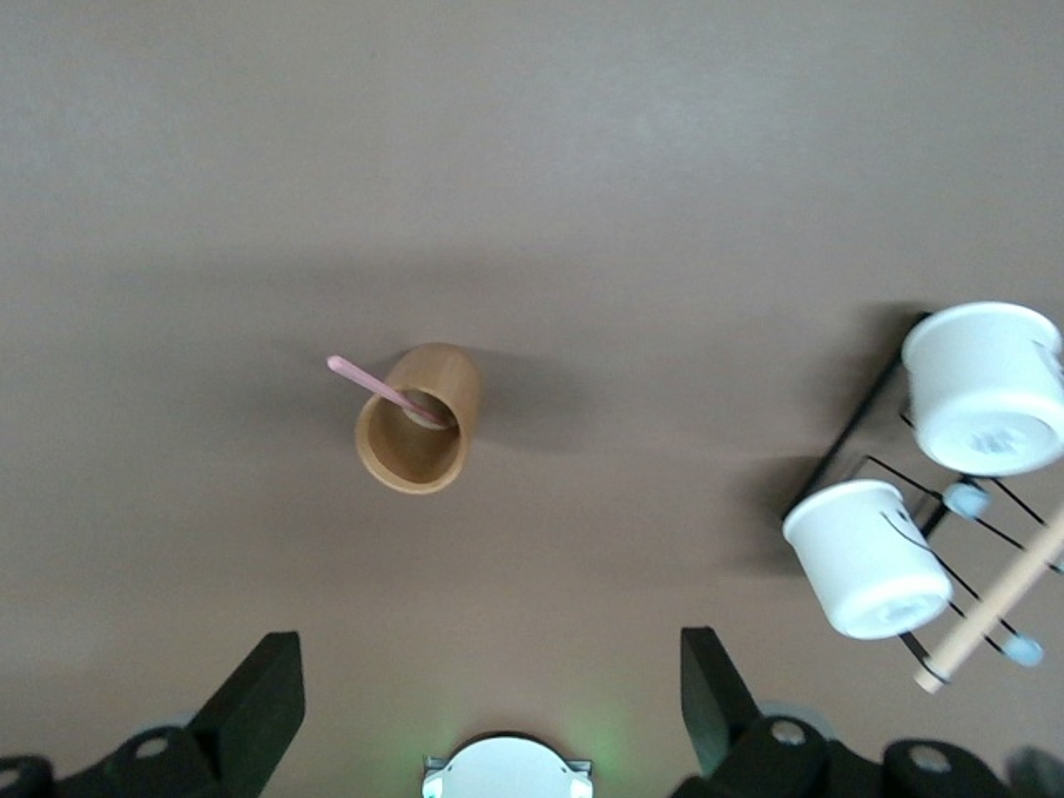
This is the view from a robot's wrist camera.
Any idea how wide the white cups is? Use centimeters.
8.6 cm

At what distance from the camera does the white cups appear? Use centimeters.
45.4 cm

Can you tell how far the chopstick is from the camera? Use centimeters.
41.6 cm

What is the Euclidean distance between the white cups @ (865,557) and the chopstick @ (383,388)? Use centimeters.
35.6 cm

